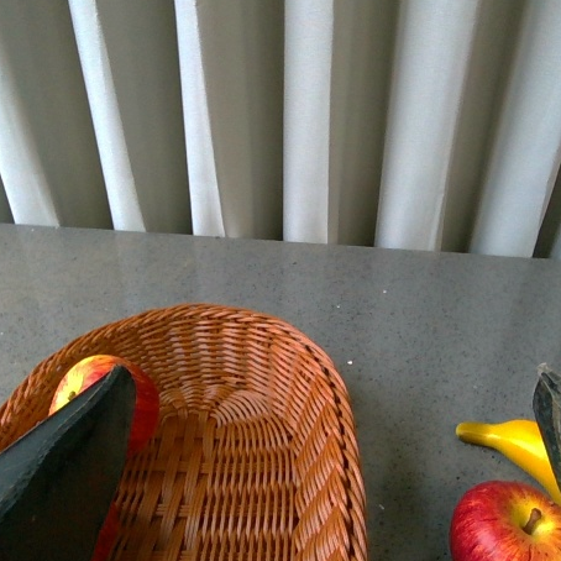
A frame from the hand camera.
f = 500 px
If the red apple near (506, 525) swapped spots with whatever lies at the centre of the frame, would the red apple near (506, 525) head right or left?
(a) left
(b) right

a

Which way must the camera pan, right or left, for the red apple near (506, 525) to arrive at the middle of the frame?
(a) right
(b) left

a

